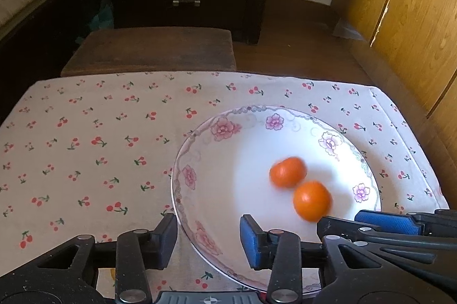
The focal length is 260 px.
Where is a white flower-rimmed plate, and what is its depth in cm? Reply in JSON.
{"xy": [219, 182], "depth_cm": 23.2}
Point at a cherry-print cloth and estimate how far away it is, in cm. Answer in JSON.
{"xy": [82, 157], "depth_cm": 24.9}
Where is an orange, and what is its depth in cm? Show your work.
Pixel: (311, 197)
Edges: (296, 212), (327, 189)
Apparent size = sqrt((327 - 296)**2 + (212 - 189)**2) = 39 px
Real size ~ 3.2 cm
Depth = focal length * real size / apparent size = 260 * 3.2 / 39 = 21.3 cm
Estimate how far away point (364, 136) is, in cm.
29.3
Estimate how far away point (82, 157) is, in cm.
24.9
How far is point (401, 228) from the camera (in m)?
0.135
